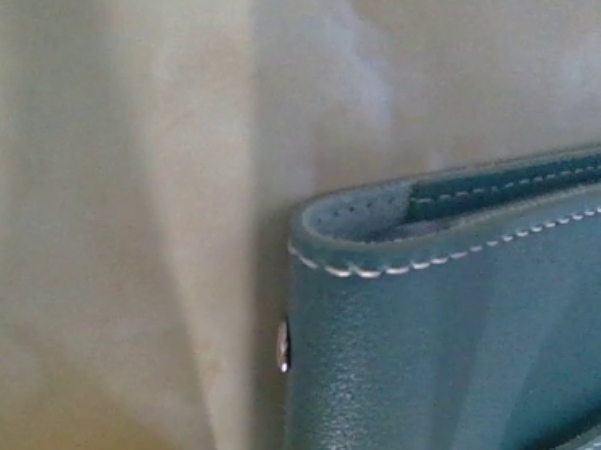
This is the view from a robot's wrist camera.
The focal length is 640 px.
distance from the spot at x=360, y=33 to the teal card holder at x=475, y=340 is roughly 38 mm
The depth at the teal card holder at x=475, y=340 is 77 mm.
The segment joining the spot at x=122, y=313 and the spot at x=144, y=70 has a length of 25 mm.
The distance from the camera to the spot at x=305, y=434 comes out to 74 mm.
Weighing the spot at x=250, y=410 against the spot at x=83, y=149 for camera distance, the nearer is the spot at x=83, y=149.
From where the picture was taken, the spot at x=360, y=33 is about 69 mm away.
